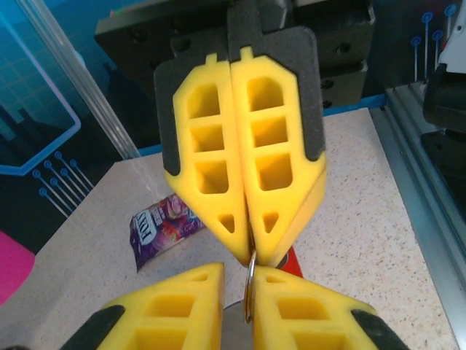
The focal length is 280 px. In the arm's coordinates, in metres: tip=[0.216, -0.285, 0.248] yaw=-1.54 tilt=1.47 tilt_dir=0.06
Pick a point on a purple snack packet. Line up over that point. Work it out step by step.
Purple snack packet: pixel (164, 227)
Spot straight below the gripper: (236, 278)
Gap right in the image ≈ -0.201 m
Gap up in the image ≈ 0.286 m
Image right, in the arm's axes = (cos(yaw), sin(yaw)) = (cos(-1.54), sin(-1.54)) = (0.031, -1.000)
Image up, in the arm's axes = (-sin(yaw), cos(yaw)) = (1.000, 0.031)
Move = gap right · image right + gap up · image up = -0.201 · (0.031, -1.000) + 0.286 · (1.000, 0.031) = (0.280, 0.210) m
New position = tip + move = (0.216, -0.285) + (0.280, 0.210) = (0.496, -0.075) m
Distance to move = √(0.280² + 0.210²) = 0.350 m
Lined up to begin with (within 0.02 m)? 0.350 ≥ 0.02, so no
